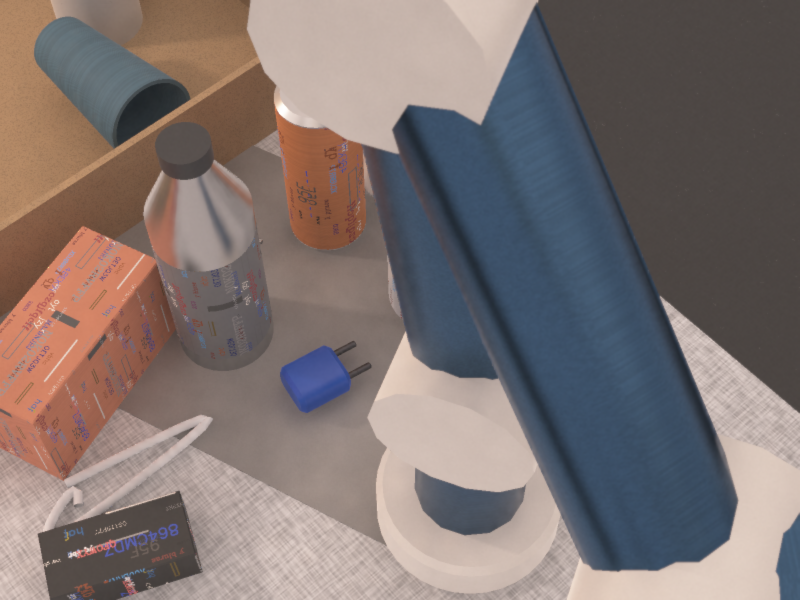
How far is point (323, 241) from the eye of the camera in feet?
2.766

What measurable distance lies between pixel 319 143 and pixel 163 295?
0.457 feet

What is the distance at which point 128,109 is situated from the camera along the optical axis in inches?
35.57

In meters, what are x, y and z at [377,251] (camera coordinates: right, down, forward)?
(-0.016, -0.034, 0.856)

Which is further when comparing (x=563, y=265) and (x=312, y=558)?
(x=312, y=558)

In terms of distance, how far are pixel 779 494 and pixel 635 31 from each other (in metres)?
1.722

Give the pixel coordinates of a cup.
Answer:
(106, 80)

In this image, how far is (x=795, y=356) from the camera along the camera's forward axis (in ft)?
5.641

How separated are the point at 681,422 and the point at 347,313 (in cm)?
42.3

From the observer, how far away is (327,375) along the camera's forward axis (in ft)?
2.547

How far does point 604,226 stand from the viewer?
0.413 meters

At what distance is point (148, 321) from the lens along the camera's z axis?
2.558 ft

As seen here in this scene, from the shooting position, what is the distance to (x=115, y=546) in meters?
0.708

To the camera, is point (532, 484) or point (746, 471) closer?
point (746, 471)

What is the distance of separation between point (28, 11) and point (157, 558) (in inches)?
19.60

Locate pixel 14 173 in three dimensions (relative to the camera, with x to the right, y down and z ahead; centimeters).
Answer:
(-27.9, -9.1, 89.5)

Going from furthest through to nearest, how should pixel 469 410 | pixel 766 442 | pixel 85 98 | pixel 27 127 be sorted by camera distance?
pixel 27 127 > pixel 85 98 > pixel 766 442 > pixel 469 410

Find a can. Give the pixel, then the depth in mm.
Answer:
(320, 179), 788 mm

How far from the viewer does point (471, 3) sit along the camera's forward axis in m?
0.368
